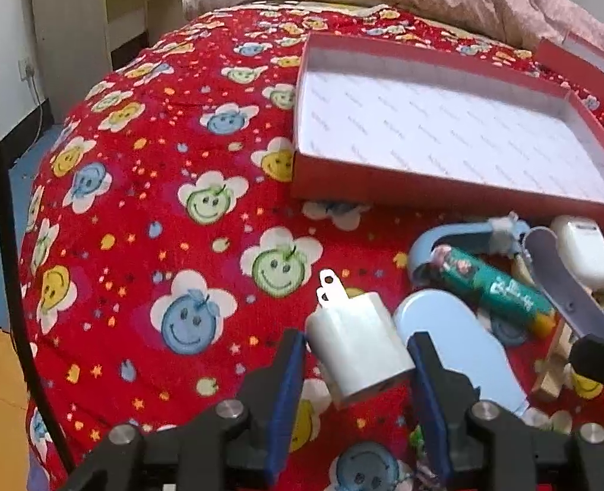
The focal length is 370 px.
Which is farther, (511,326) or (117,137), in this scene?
(117,137)

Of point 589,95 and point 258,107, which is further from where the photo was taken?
point 589,95

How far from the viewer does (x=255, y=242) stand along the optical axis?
0.187 metres

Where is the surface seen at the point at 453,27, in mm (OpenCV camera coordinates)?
(344, -528, 701)

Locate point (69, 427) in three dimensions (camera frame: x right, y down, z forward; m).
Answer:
(-0.102, 0.075, 0.117)

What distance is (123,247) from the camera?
176 mm

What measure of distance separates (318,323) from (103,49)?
4.592 feet

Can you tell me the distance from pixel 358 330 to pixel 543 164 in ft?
0.790

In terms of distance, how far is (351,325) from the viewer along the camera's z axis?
0.357ft

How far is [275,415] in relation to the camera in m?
0.081

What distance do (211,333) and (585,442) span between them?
5.68 inches

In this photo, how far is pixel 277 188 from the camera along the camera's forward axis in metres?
0.209

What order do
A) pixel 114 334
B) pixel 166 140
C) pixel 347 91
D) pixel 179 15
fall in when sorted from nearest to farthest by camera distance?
pixel 114 334 < pixel 166 140 < pixel 347 91 < pixel 179 15

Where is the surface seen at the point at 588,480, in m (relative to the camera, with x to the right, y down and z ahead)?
(0.055, 0.047, 0.044)

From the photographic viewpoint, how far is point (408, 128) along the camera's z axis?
25.1 cm

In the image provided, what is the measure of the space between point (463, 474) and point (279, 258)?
137 mm

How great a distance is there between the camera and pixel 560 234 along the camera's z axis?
0.185 metres

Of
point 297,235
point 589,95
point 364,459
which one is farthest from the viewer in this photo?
point 589,95

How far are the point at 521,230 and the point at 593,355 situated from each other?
0.085 metres

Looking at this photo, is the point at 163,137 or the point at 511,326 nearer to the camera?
the point at 511,326

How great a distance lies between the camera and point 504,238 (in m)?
0.173

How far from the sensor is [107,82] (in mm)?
308

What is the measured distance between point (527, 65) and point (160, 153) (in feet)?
1.916
